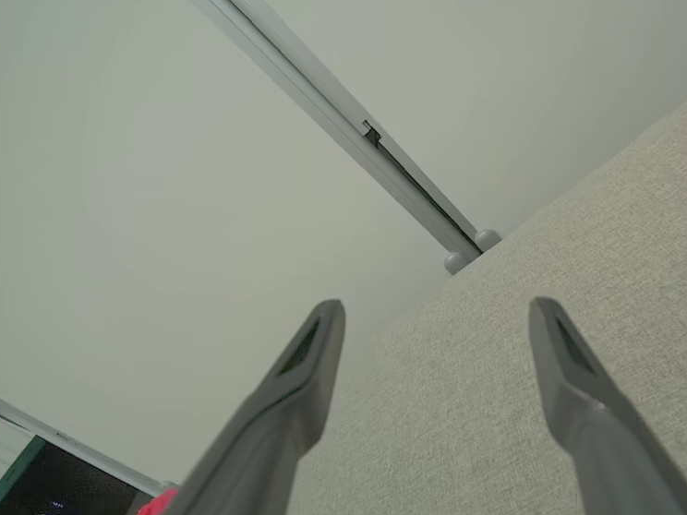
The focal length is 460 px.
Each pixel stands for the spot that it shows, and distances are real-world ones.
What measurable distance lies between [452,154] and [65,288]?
0.731 metres

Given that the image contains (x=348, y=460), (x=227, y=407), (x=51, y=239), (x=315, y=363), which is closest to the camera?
(x=315, y=363)

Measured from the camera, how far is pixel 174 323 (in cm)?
92.9

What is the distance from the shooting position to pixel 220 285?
87.1cm

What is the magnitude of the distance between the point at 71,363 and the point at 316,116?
717 mm

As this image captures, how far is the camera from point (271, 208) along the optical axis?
0.780 m

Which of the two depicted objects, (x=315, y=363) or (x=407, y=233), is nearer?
(x=315, y=363)

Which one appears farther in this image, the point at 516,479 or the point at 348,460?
the point at 348,460

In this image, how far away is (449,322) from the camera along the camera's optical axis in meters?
0.374

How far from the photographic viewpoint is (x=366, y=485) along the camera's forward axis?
30.4 centimetres

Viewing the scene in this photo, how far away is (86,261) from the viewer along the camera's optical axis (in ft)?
2.876

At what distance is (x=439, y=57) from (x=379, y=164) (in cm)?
18.5

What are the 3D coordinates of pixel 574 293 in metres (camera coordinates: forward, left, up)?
(0.272, -0.146, -0.024)

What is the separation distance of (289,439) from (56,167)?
0.851 meters

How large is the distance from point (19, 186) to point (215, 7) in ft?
1.469

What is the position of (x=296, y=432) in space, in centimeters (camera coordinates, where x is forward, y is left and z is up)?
(8.1, 0.8, -3.0)

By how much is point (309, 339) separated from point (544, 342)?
1.89 inches

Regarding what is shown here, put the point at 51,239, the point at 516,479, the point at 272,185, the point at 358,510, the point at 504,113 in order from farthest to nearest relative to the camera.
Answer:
the point at 51,239
the point at 272,185
the point at 504,113
the point at 358,510
the point at 516,479

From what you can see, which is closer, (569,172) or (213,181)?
(569,172)

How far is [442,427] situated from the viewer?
0.932 ft

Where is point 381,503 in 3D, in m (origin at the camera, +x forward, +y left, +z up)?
(0.280, -0.023, -0.148)

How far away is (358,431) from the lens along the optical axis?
1.185 ft

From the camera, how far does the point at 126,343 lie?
967 millimetres
